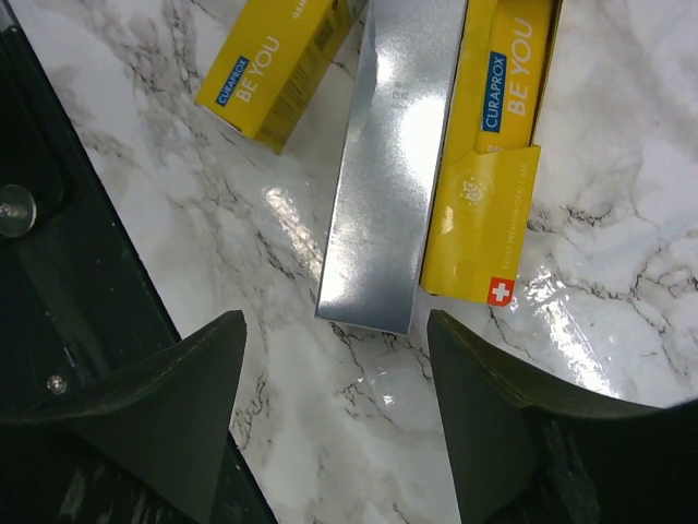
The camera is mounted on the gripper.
What's the length of the vector from the spot at (107, 127) to the spot at (327, 260) in meters? Answer in JSON.
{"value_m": 0.162}

What's the length of the vector from the spot at (409, 22) to the spot at (405, 331) in meters? Answer in JSON.
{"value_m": 0.116}

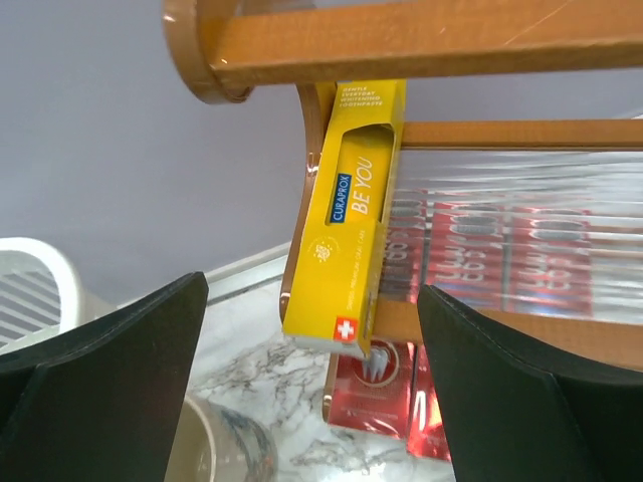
What's the length of the vector from the spot at (171, 121) to the spot at (406, 139) in meters? Answer in JSON.
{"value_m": 0.158}

What's the length of the vector from the spot at (495, 85) to the spot at (256, 182) in meters? Answer in JSON.
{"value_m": 0.216}

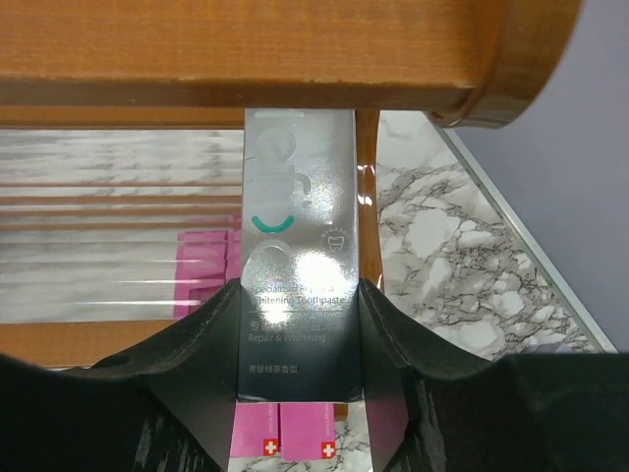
What's the length of the vector from the spot at (190, 333) to the spot at (14, 257) in meters? Answer in JSON.
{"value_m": 0.336}

What's the length of the vector from the spot at (359, 14) to the spot at (145, 182) in meters? Answer in JSON.
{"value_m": 0.348}

